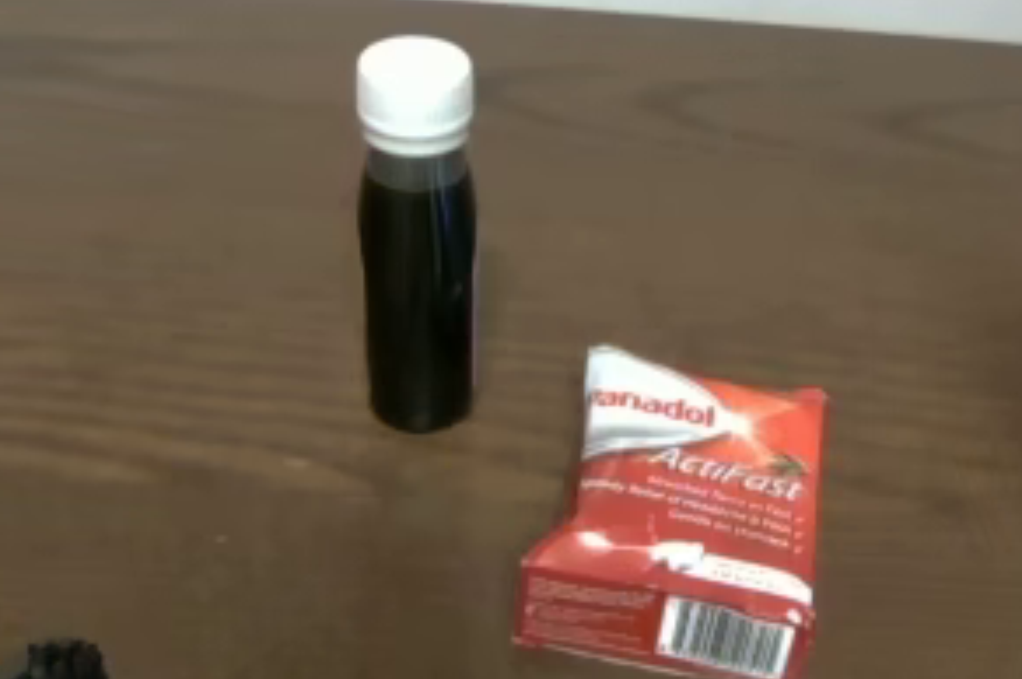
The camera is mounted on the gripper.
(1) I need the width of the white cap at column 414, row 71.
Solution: about 2.8 centimeters
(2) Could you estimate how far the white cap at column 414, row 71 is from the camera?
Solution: about 28.9 centimeters
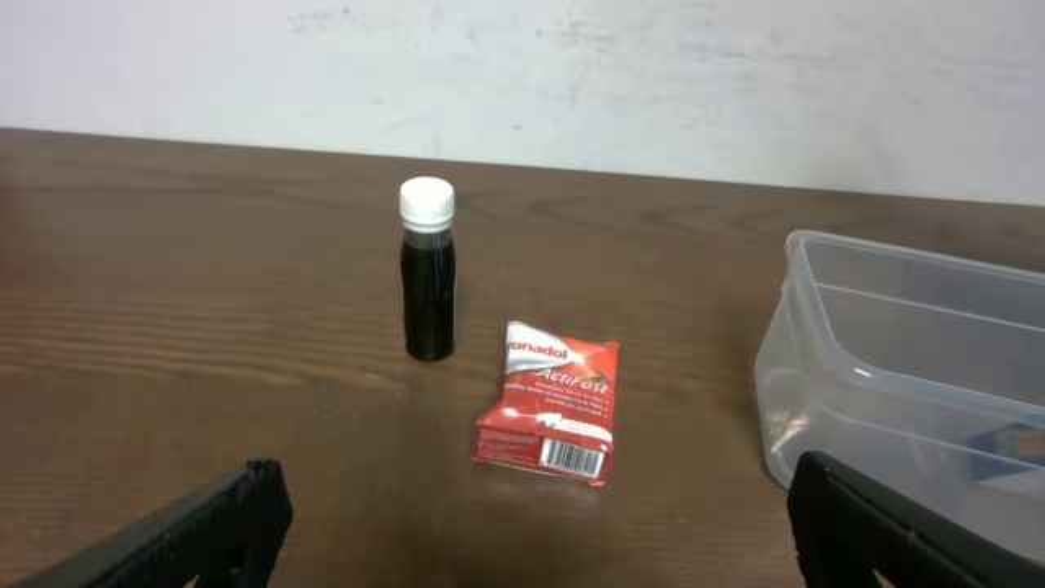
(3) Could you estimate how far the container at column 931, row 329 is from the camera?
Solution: about 35.6 centimeters
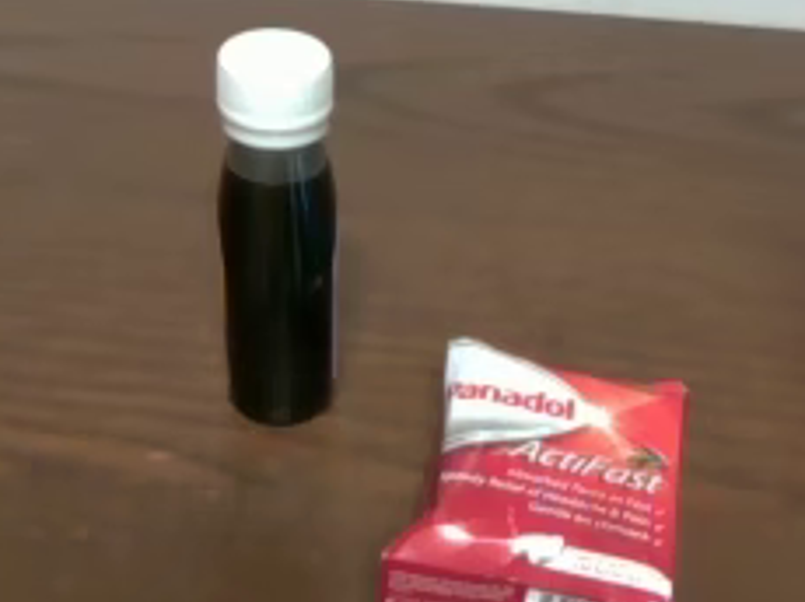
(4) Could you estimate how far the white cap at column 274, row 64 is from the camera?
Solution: about 28.4 centimeters
